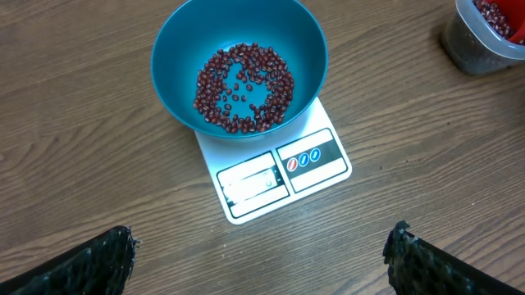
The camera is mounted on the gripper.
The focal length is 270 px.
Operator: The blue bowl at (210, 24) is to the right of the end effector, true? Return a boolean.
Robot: false
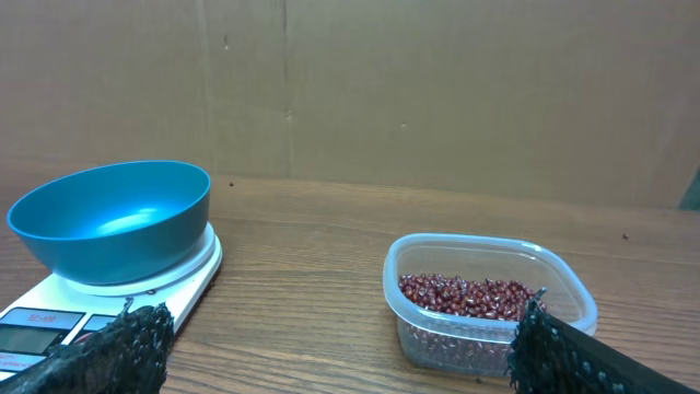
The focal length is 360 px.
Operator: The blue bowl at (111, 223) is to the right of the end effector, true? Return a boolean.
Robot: false
